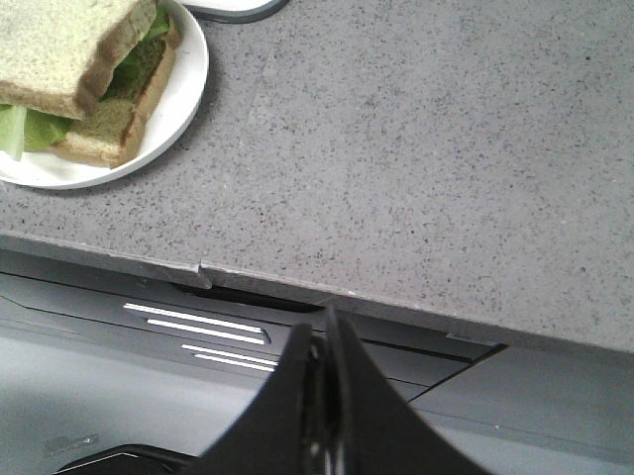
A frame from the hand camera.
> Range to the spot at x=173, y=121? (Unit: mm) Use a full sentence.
Measured from the camera, the spot at x=173, y=121 is 337 millimeters away.
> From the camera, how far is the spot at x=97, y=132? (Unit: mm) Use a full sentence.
The distance from the camera to the spot at x=97, y=132 is 319 millimeters.
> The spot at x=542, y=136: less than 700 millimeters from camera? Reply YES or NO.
YES
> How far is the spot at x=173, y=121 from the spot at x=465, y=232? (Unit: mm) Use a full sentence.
The spot at x=173, y=121 and the spot at x=465, y=232 sit about 208 millimeters from each other.
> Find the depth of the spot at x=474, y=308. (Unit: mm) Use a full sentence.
The depth at the spot at x=474, y=308 is 289 millimeters.
